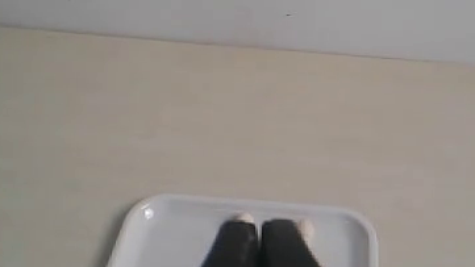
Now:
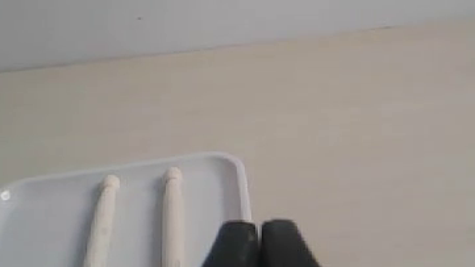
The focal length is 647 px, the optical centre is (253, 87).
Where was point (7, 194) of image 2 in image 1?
[150, 212]
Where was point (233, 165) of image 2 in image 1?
[365, 231]
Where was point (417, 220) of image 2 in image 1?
out of view
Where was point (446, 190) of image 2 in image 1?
out of view
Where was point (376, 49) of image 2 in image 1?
out of view
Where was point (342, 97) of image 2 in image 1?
out of view
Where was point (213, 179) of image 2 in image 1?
[343, 241]
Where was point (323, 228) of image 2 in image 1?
out of view
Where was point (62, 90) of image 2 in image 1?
[204, 78]
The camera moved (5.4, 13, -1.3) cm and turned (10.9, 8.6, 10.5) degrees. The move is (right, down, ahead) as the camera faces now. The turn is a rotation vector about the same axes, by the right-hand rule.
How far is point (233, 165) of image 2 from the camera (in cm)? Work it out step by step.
In image 1: (365, 231)
Lens distortion: small
Corrected for the turn = (365, 231) rotated by (-10.9, -8.6, -10.5) degrees = (308, 348)
Parallax in y = 348 - 165 = 183 px
Pixels from centre = 348 - 87 = 261 px
Depth = (focal length * move down - pixels from centre * move ahead) / parallax = (647 * 13 - 261 * (-1.3)) / 183 = (8411 - (-339.3)) / 183 = 8750.3 / 183 = 47.8 cm
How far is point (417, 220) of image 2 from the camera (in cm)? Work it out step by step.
In image 1: out of view, so can't triangulate
Estimated depth ≈ 41.6 cm
